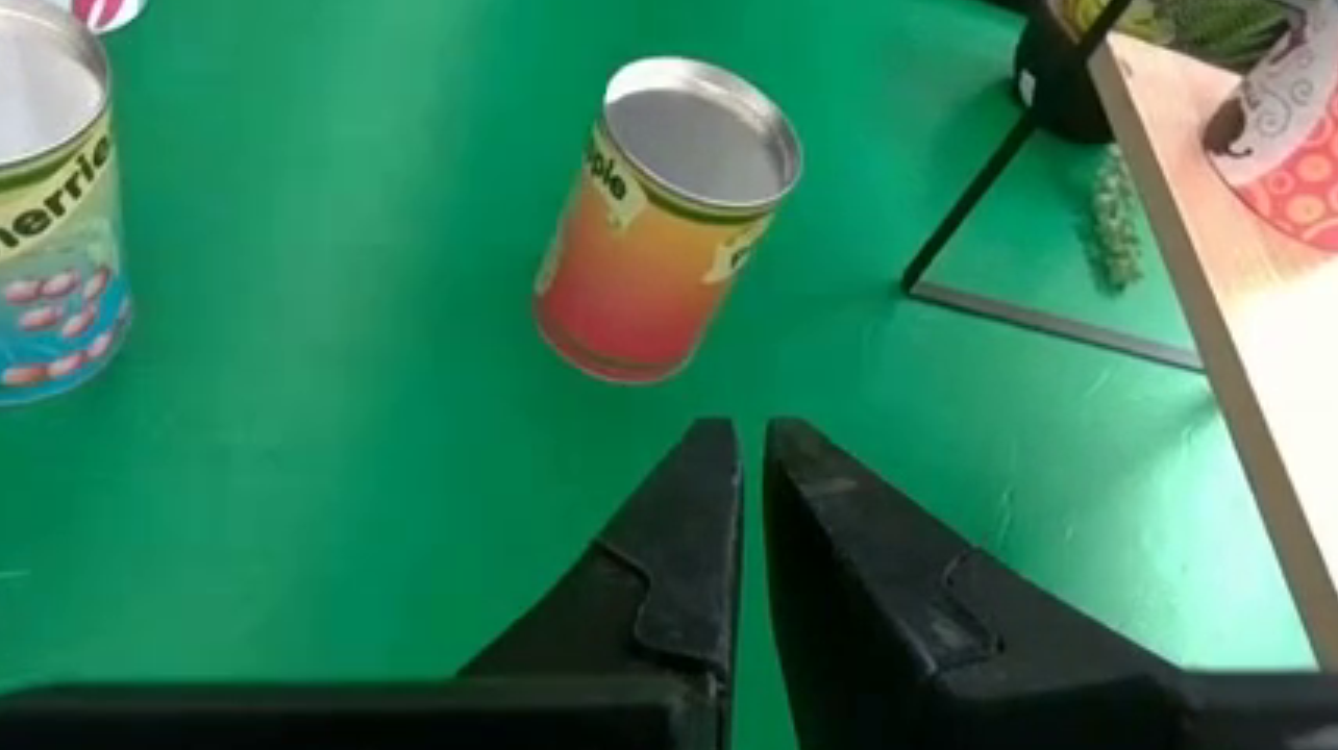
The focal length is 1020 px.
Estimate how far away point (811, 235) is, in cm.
47.0
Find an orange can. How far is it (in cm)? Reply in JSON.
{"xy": [667, 214], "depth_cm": 31.3}
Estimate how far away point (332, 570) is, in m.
0.293
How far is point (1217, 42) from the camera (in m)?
0.560
